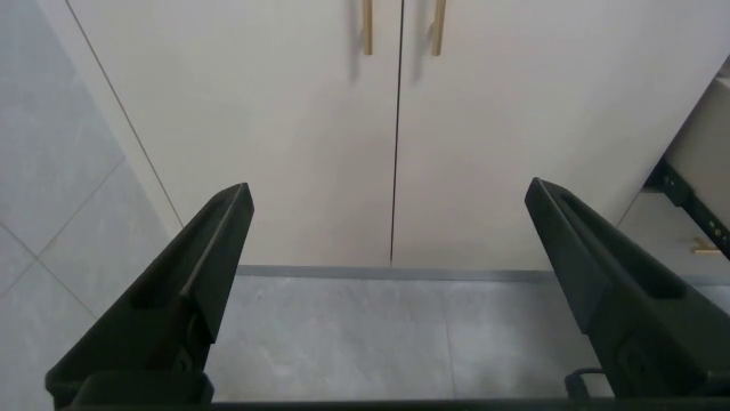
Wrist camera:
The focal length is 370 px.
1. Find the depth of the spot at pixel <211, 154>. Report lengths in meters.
Somewhere near 0.568 m.
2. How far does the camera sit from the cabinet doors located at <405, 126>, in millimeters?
The cabinet doors located at <405, 126> sits about 530 mm away.
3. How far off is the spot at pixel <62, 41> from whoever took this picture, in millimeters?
About 449 mm from the camera.
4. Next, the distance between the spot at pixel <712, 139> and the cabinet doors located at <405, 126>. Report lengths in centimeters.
Around 40.5 cm, point to point.
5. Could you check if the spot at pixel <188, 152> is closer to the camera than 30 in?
yes
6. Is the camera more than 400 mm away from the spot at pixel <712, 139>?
yes
